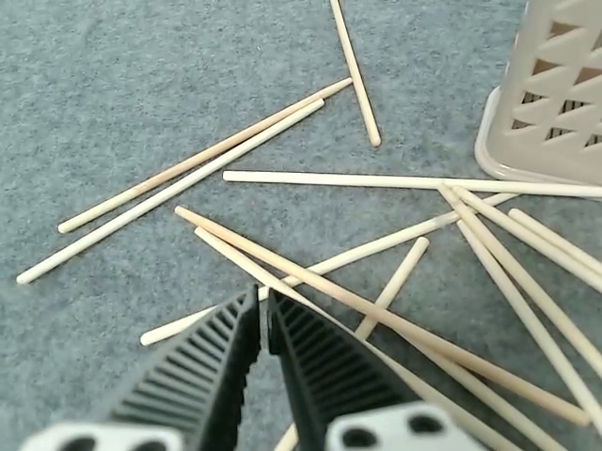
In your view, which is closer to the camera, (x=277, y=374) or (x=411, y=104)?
(x=277, y=374)

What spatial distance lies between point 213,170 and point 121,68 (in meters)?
0.11

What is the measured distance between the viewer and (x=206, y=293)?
190 mm

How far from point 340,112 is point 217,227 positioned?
3.64 inches

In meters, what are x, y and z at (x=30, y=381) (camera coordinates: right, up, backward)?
(-0.115, -0.065, -0.181)

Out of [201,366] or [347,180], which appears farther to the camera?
[347,180]

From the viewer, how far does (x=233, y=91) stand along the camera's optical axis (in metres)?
0.25

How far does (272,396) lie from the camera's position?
16.5 centimetres

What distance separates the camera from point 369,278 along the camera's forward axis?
18.3 cm

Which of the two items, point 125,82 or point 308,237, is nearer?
point 308,237

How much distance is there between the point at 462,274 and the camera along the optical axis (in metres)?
0.18

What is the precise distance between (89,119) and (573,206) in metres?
0.26

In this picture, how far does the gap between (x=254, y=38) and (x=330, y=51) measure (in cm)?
5.1

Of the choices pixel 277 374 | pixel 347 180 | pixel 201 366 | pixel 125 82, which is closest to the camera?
pixel 201 366

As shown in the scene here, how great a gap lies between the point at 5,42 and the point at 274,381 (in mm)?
316

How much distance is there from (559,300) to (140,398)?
15.7cm

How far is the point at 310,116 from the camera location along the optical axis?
0.23m

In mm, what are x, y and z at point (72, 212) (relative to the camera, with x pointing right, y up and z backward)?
(-118, 8, -222)

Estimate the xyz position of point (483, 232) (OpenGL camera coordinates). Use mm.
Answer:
(78, -2, -182)

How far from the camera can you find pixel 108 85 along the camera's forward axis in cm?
26.8

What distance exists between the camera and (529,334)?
16.3 cm

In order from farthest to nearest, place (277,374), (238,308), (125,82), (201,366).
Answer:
(125,82)
(277,374)
(238,308)
(201,366)

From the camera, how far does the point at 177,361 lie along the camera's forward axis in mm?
97
